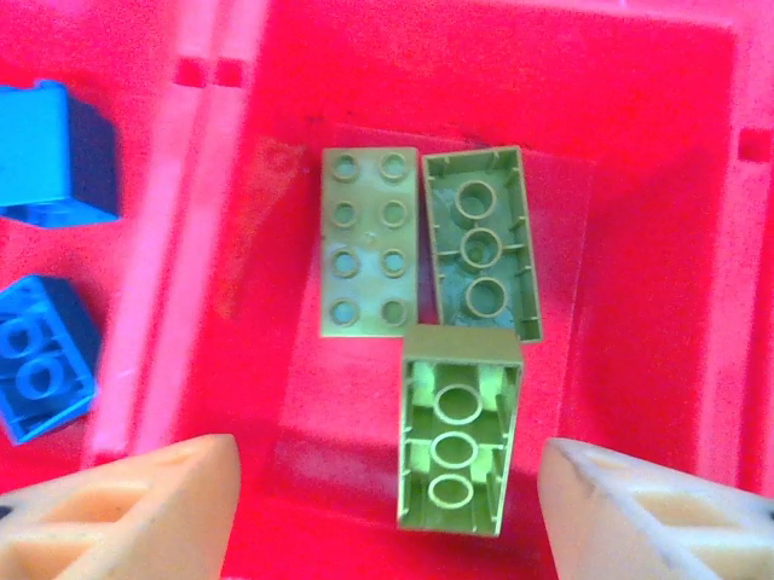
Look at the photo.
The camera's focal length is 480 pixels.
If the right side of the image is trimmed away right up to the gripper, is the small blue brick at 50,337 removed?
Answer: no
To keep the green brick at 463,371 from colliding with the small blue brick at 50,337, which sideways direction in the image should it not be moved, right or left?
Answer: left
